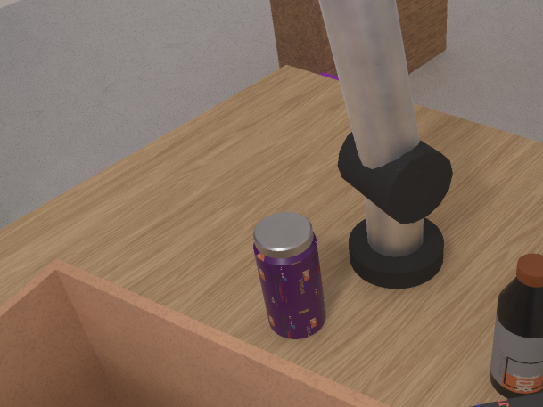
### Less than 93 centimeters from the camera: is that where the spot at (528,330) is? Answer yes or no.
Yes

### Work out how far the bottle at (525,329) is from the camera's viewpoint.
Its depth is about 58 centimeters.

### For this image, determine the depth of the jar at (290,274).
The depth is 68 centimeters.

